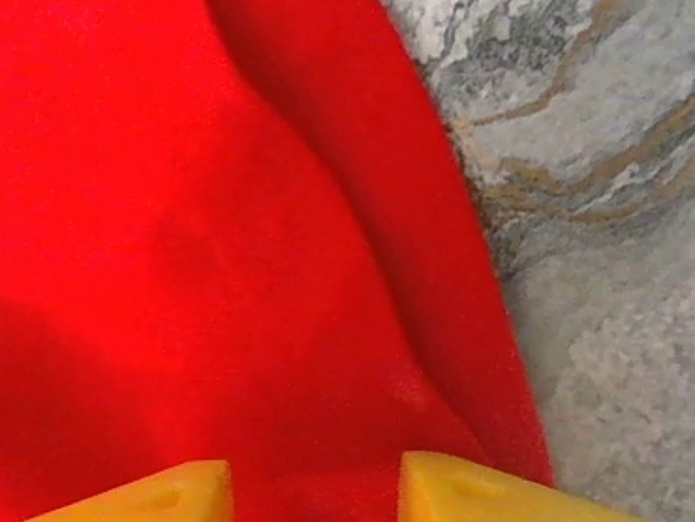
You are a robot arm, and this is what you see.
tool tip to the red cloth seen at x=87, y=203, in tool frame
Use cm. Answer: left 3.1, then up 3.1, then forward 2.1
